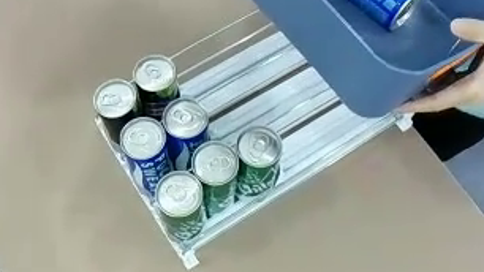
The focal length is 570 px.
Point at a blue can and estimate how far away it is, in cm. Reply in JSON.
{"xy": [144, 141], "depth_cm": 62.8}
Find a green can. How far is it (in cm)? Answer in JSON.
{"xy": [260, 146], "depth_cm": 63.0}
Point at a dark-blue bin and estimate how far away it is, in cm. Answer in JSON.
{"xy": [372, 67], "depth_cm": 47.9}
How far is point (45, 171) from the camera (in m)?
0.77
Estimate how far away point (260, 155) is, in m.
0.63
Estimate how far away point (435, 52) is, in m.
0.57
